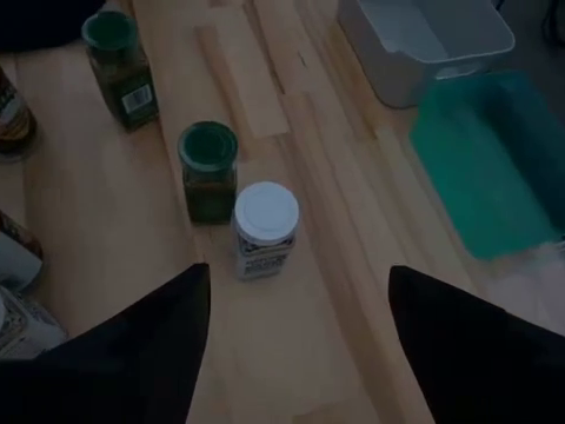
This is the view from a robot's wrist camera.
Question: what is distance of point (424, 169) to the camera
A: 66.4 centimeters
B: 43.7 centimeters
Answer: B

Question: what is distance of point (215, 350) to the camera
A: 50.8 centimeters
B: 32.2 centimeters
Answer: B

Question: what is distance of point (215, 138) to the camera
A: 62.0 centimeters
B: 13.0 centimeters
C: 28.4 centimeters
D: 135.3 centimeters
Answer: C

